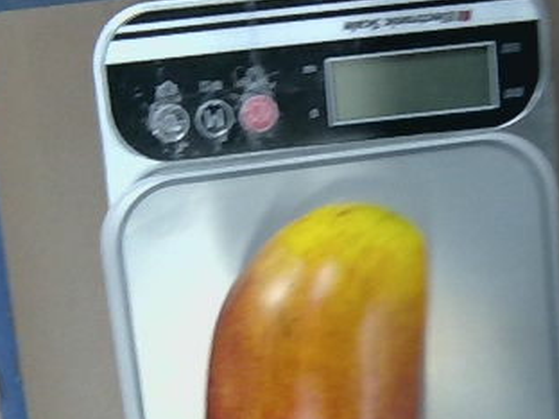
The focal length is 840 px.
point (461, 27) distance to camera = 26.6 cm
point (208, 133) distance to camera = 27.7 cm
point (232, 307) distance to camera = 20.3 cm
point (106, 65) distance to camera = 28.0 cm
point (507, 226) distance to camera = 26.7 cm
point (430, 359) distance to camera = 27.4 cm
